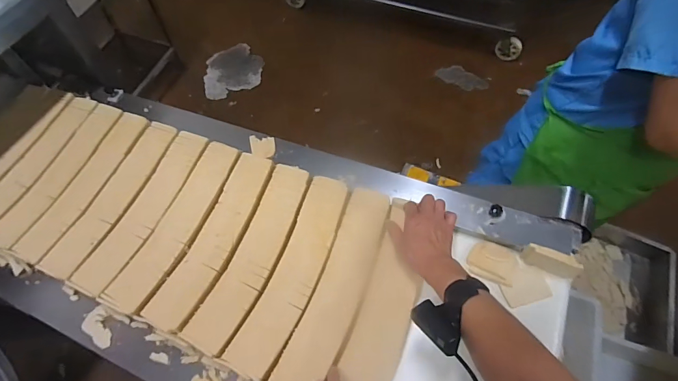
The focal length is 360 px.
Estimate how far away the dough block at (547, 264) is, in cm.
61.6
